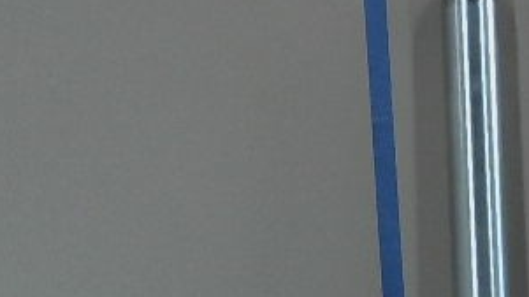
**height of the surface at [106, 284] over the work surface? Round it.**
0.00m

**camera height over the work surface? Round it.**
0.37m

